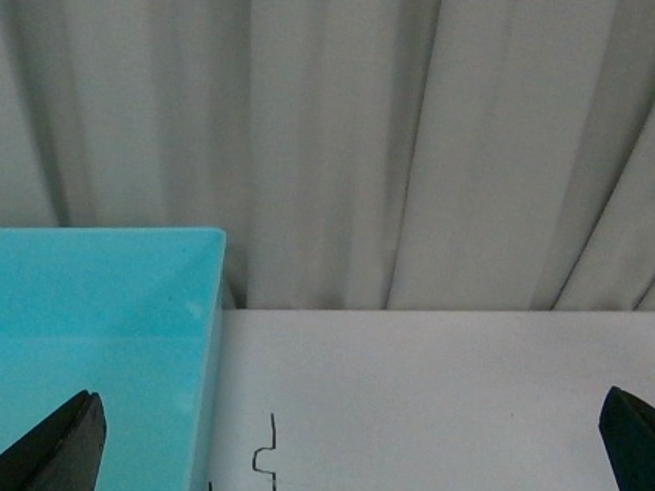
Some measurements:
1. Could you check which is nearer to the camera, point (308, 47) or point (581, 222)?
point (308, 47)
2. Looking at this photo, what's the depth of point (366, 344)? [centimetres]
approx. 51.8cm
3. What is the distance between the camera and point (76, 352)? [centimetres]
approx. 47.9cm
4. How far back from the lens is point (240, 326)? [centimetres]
approx. 52.7cm
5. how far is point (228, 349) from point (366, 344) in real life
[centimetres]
approx. 11.5cm
